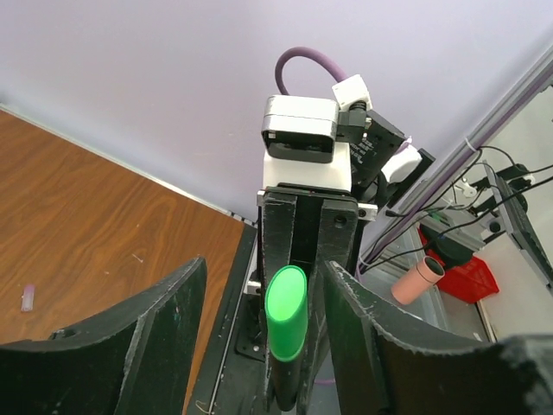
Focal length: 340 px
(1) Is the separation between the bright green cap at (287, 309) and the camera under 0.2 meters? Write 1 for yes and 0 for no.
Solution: 1
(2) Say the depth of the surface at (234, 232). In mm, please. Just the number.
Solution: 803
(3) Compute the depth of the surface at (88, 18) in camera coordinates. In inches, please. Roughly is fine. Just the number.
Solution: 26
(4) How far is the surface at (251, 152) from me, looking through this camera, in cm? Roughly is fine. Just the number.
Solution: 80
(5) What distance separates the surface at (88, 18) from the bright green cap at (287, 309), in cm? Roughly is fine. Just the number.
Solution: 79
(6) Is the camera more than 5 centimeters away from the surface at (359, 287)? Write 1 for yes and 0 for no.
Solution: 1
